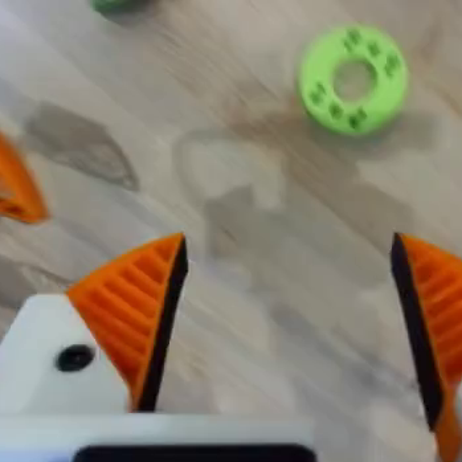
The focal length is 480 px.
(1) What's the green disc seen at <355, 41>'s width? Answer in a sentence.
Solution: The green disc seen at <355, 41> is approximately 8.8 centimeters in width.
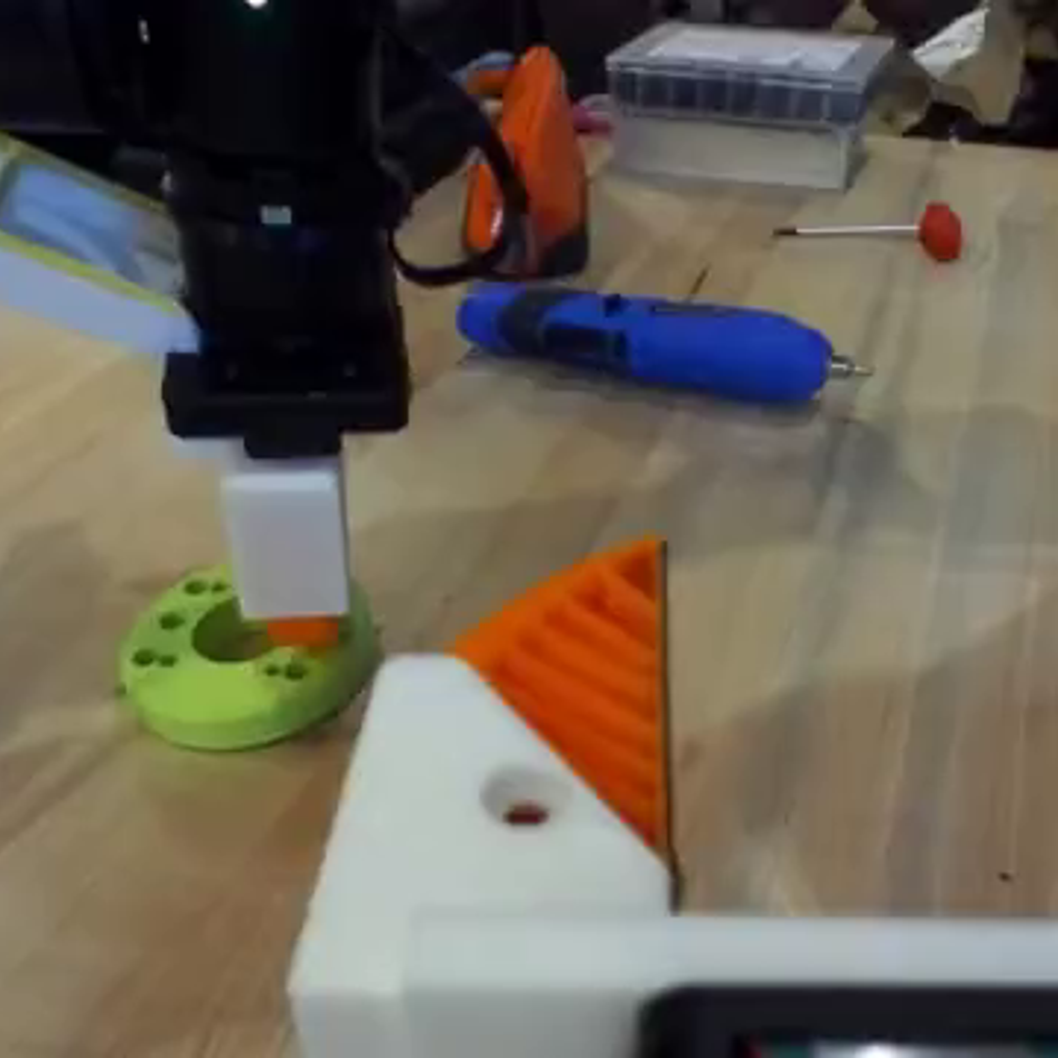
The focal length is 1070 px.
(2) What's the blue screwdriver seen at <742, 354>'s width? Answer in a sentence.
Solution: The blue screwdriver seen at <742, 354> is approximately 4.3 centimeters in width.
